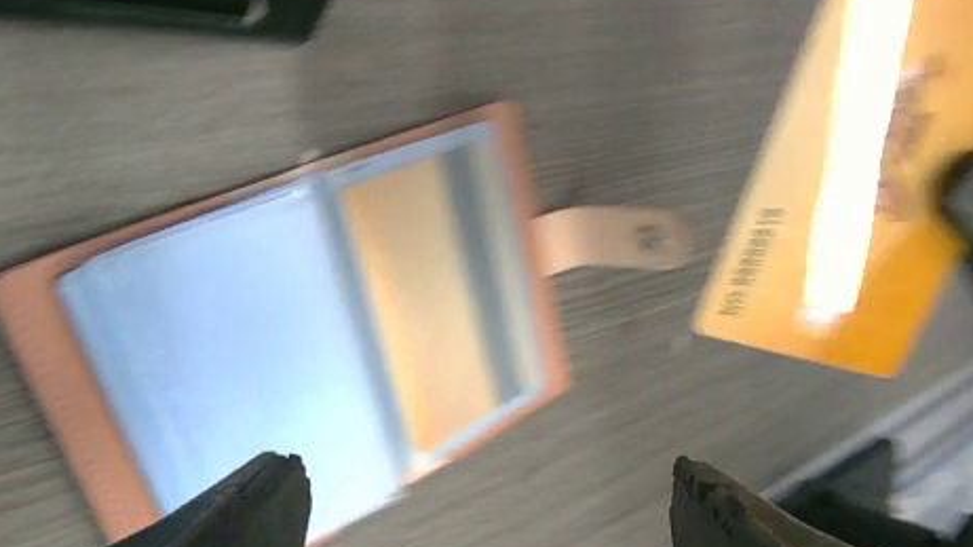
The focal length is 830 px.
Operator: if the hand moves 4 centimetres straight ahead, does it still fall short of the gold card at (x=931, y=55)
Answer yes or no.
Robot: yes
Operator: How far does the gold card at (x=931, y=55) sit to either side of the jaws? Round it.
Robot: It's 9 centimetres to the right.
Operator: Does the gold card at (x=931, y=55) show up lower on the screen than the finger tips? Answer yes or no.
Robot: No.
